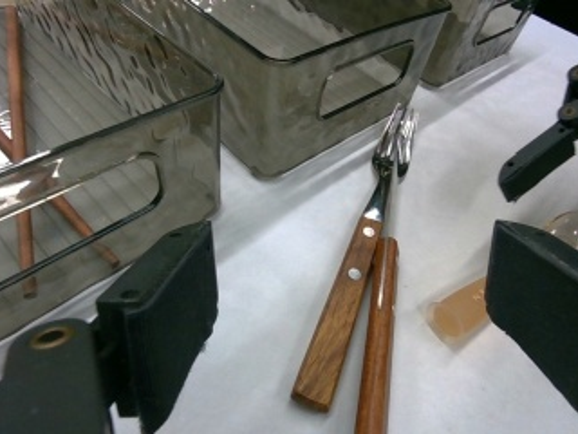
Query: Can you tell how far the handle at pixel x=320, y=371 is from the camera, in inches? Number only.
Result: 6.2
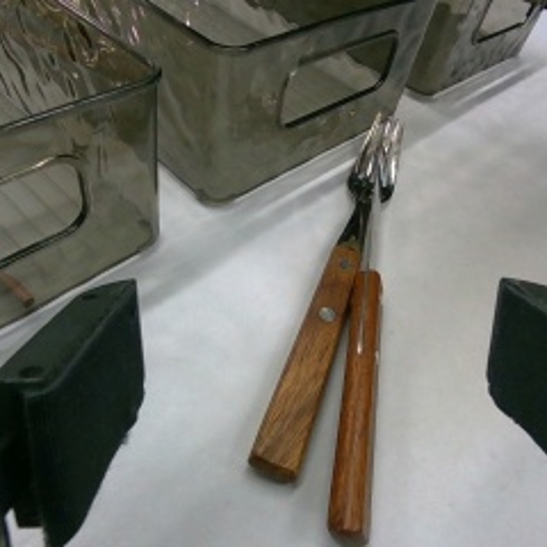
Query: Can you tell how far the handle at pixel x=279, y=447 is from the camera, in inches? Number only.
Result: 6.0
